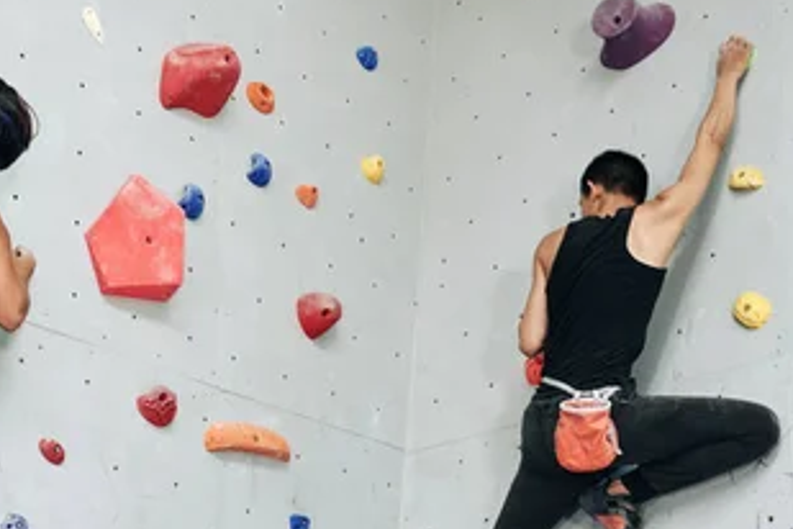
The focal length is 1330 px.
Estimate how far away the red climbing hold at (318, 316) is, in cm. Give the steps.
Endpoints: (317, 291), (317, 339)
Physical size ≈ 11.2 cm
Size in pixels = 339 − 291 = 48 px
Depth = focal length × physical size / size in pixels = 1330 × 11.2 / 48 = 310.3 cm
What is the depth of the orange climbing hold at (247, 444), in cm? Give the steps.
Endpoints: (203, 435), (290, 448)
Physical size ≈ 19.3 cm
Size in pixels = √((290 − 203)² + (448 − 435)²) = 88 px
Depth = focal length × physical size / size in pixels = 1330 × 19.3 / 88 = 291.7 cm
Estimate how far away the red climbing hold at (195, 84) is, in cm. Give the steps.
Endpoints: (159, 80), (239, 80)
Physical size ≈ 17.1 cm
Size in pixels = 239 − 159 = 80 px
Depth = focal length × physical size / size in pixels = 1330 × 17.1 / 80 = 284.3 cm
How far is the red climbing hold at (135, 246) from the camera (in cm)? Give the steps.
Endpoints: (135, 175), (135, 299)
Physical size ≈ 25.8 cm
Size in pixels = 299 − 175 = 124 px
Depth = focal length × physical size / size in pixels = 1330 × 25.8 / 124 = 276.7 cm
